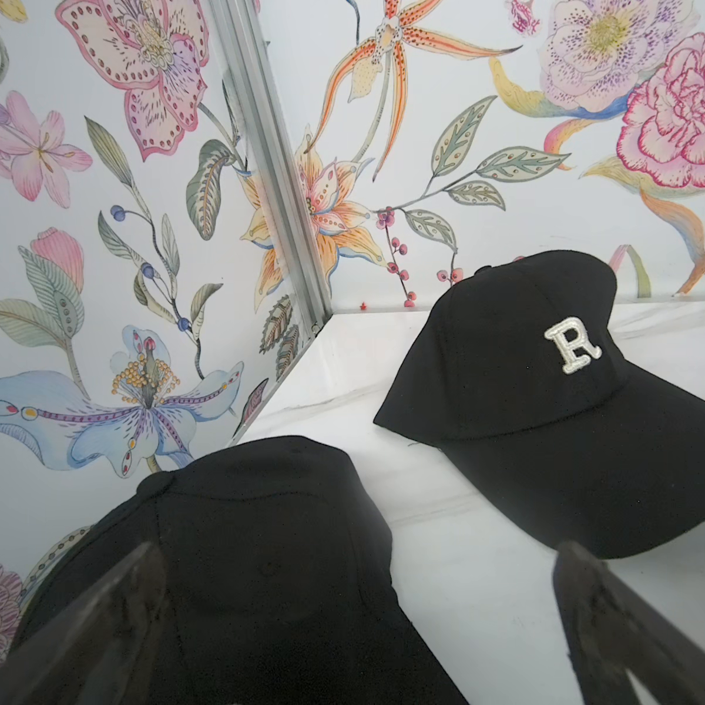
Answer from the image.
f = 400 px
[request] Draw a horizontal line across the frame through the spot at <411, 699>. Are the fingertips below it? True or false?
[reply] False.
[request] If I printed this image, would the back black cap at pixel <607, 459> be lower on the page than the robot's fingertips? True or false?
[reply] False.
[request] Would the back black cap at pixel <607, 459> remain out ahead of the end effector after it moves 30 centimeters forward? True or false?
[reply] False.
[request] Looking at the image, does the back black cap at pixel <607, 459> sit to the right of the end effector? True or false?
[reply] True.
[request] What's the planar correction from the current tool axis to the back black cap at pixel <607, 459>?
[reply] Right: 14.1 centimeters; down: 6.9 centimeters.
